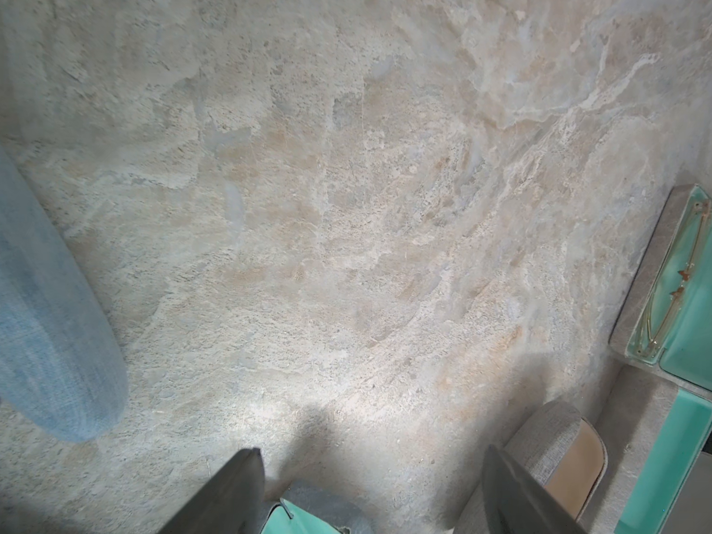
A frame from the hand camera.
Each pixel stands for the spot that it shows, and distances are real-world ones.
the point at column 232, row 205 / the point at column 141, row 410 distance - 4.7 in
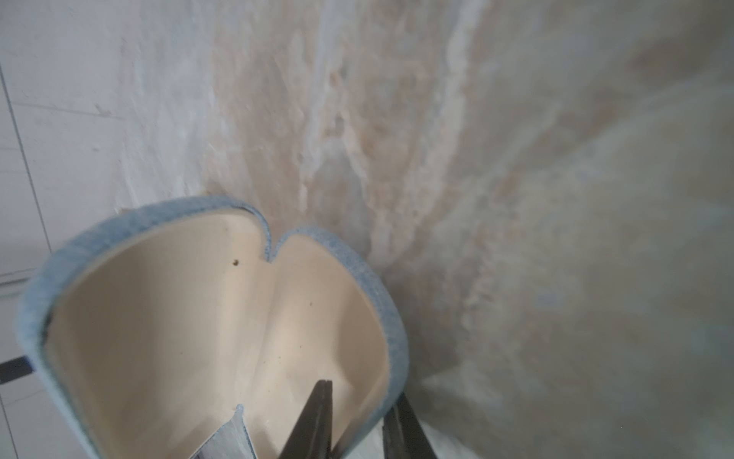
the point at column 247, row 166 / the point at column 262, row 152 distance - 0.6 in
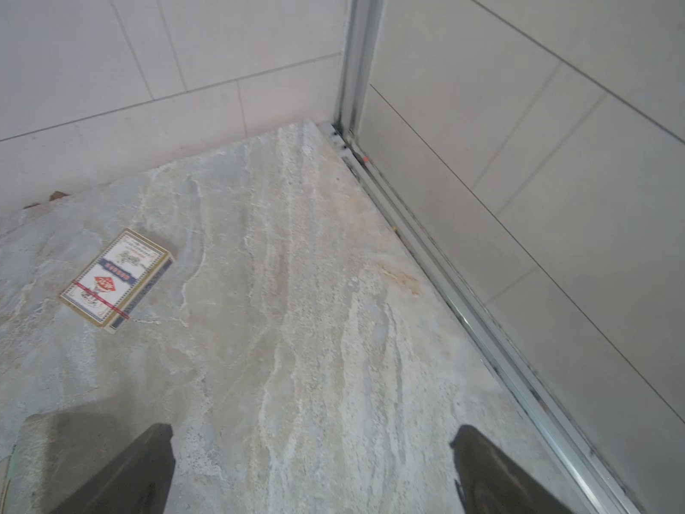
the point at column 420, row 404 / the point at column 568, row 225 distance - 7.4 in
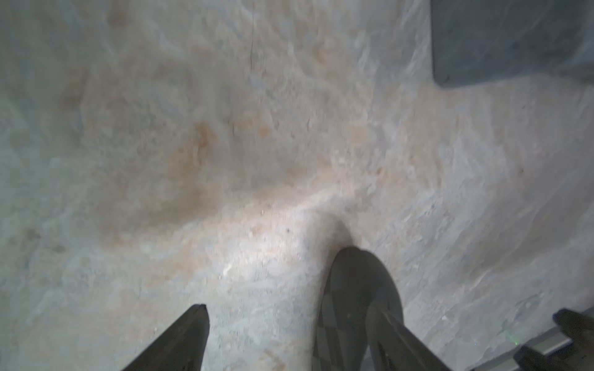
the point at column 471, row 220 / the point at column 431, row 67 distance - 4.7 in
